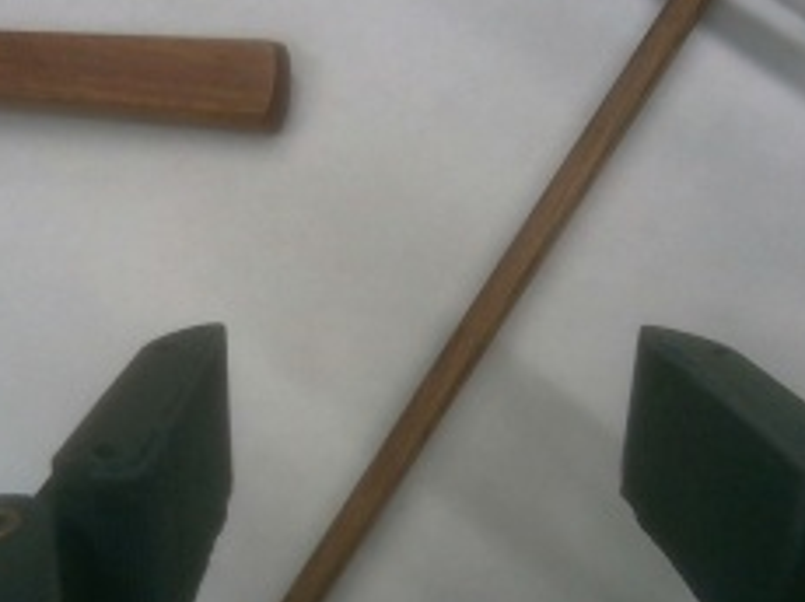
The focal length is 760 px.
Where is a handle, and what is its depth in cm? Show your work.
Position in the image: (155, 78)
Opposite edges: (33, 105), (37, 31)
Size in pixels = sqrt((37 - 33)**2 + (105 - 31)**2) = 74 px
Real size ~ 1.4 cm
Distance from the camera = focal length * real size / size in pixels = 760 * 1.4 / 74 = 14.4 cm
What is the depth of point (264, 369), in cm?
13.8
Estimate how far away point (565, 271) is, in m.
0.135
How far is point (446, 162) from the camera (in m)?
0.140
